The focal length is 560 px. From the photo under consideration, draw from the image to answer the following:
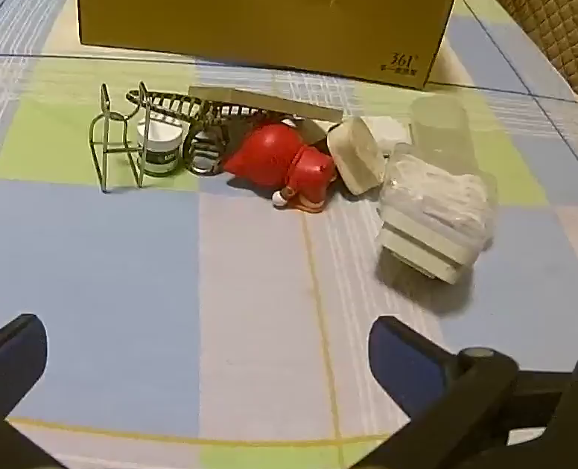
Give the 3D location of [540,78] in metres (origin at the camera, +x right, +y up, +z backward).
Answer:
(0.307, 0.178, -0.602)

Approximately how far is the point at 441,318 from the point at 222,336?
137 millimetres

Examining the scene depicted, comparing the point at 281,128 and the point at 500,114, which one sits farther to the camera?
the point at 500,114

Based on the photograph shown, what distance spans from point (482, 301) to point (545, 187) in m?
0.17

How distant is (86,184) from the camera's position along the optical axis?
0.36 m

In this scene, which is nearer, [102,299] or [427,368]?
[427,368]

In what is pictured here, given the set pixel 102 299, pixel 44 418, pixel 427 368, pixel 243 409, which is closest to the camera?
pixel 427 368

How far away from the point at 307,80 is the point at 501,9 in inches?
16.33

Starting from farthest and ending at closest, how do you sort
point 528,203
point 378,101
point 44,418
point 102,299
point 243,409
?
point 378,101 → point 528,203 → point 102,299 → point 243,409 → point 44,418

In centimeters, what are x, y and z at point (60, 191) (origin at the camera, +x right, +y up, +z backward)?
(-15.2, 2.8, -35.0)

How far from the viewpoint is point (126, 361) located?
28.0cm

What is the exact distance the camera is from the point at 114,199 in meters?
0.35

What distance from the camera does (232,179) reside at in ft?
1.28

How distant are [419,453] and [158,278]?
267 mm

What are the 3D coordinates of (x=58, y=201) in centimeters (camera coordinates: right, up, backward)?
(-15.1, 2.1, -34.3)

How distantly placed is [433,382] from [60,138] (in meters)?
0.36

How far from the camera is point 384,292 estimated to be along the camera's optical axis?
0.35m

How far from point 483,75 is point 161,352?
1.532 ft

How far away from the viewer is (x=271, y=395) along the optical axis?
285 millimetres

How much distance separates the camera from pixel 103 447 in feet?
0.81

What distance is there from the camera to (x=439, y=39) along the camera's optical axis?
1.574 feet

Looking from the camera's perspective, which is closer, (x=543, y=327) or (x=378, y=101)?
(x=543, y=327)

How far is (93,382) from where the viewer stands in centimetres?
26.7
